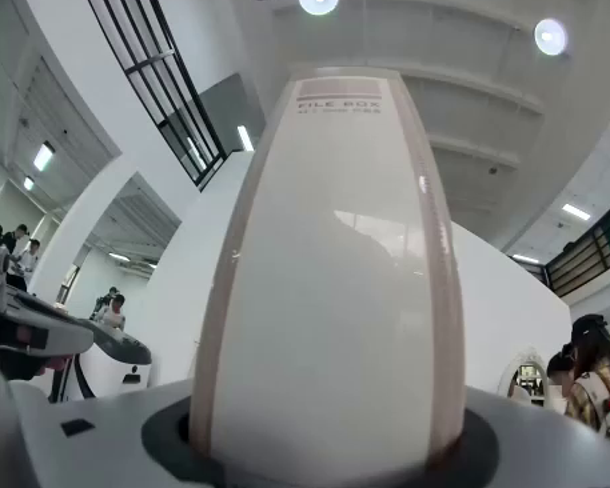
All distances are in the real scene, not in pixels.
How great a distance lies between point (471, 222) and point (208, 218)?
4.555 meters

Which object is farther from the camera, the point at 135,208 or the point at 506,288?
the point at 135,208

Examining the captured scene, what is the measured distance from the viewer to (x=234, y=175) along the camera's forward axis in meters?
2.465

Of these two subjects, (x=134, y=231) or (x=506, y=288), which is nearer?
(x=506, y=288)

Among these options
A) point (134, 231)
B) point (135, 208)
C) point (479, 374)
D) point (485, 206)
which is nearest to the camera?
point (479, 374)

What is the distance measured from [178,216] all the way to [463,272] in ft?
9.382

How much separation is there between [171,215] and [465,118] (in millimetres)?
5013

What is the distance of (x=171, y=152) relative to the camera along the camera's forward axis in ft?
6.352

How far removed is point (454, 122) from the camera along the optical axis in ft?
10.128

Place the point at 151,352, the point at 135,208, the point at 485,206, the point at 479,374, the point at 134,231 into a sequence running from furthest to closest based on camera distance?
the point at 485,206
the point at 134,231
the point at 135,208
the point at 151,352
the point at 479,374

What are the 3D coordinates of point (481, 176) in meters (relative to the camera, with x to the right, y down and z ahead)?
(3.709, -1.589, 3.416)

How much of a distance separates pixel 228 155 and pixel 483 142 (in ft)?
15.626

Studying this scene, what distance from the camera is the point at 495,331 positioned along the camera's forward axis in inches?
38.31

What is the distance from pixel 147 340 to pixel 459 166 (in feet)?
18.848

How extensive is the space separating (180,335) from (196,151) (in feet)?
7.764

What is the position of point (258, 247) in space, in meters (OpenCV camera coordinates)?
(-0.017, 0.001, 0.072)

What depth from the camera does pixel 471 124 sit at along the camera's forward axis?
2.954m

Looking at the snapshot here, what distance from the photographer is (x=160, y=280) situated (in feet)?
5.595

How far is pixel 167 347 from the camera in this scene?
129.0 centimetres

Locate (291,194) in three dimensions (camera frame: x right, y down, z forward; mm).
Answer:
(-5, -20, 80)

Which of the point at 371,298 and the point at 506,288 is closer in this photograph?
the point at 371,298

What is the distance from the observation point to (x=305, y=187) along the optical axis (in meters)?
0.081

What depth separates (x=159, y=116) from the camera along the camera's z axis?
192.5 cm
